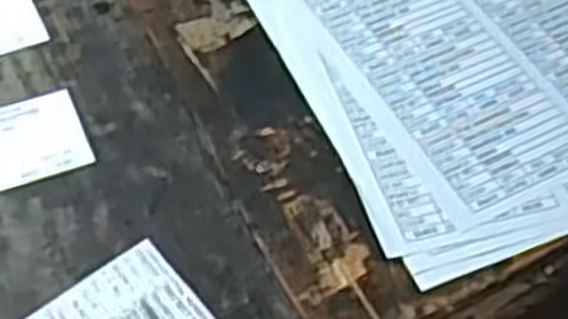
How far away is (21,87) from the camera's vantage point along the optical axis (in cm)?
53.1

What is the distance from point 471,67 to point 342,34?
0.08m

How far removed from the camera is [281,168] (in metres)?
0.52

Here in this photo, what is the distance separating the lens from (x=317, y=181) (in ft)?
1.71

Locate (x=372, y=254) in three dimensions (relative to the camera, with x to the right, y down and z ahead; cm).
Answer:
(4.4, 4.7, 49.7)

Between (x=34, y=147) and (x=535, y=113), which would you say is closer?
(x=34, y=147)

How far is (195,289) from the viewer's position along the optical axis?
0.47m

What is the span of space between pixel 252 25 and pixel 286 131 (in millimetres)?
81

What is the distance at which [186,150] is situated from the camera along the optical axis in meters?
0.52

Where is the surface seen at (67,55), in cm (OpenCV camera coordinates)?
(-12.3, -5.9, 54.7)

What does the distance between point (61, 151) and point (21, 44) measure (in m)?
0.08

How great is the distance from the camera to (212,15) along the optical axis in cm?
58.1

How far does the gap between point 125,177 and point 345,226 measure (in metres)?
0.12

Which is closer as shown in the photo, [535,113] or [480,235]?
[480,235]

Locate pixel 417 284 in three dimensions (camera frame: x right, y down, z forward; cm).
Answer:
(6.5, 6.1, 49.1)

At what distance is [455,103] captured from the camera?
1.837 ft

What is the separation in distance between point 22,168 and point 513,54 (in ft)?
0.97

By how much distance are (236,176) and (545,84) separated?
19.5 centimetres

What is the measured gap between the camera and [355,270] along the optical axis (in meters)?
0.49

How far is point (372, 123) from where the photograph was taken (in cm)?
54.6
